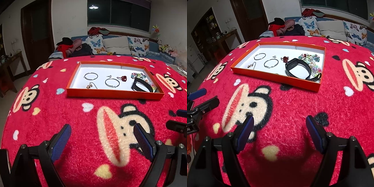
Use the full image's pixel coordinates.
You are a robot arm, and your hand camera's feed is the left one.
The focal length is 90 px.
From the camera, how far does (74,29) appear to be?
60.66 inches

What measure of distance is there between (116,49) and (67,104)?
173.7 cm

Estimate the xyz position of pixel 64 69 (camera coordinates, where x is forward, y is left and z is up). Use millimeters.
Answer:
(404, 141, 119)

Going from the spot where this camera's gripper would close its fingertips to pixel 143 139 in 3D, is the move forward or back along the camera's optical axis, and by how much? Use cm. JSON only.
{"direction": "back", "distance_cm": 6.1}

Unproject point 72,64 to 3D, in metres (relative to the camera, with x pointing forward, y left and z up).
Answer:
(0.437, 0.109, 0.151)

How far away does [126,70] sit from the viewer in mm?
368

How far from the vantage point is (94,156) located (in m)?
0.134

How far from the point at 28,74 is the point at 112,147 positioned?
2797 mm

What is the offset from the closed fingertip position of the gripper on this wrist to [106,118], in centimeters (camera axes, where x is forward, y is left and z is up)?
(6.9, -1.9, -1.4)

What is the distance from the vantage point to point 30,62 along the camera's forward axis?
1874 millimetres

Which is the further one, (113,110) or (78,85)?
(78,85)

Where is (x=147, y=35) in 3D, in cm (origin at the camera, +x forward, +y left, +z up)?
(202.7, -166.1, 193.7)

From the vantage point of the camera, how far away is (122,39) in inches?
60.84

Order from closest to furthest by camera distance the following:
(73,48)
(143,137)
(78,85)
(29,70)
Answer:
(143,137) < (78,85) < (73,48) < (29,70)

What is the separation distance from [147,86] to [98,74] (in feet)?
0.621

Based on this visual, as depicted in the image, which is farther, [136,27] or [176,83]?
[136,27]

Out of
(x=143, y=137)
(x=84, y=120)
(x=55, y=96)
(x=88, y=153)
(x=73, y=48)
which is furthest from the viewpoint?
(x=73, y=48)

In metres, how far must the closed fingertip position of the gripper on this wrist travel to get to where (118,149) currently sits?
0.073

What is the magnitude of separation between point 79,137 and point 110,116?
0.086 meters

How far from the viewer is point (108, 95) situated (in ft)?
0.778

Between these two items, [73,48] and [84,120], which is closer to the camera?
[84,120]

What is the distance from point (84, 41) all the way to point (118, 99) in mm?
1674

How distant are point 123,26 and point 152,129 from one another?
9.365 feet

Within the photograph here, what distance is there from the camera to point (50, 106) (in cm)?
23.1

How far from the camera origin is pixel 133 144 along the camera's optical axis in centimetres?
14.2

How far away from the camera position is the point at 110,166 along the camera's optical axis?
11.6 centimetres

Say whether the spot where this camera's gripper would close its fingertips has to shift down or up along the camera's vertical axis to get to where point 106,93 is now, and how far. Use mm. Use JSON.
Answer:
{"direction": "up", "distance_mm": 44}
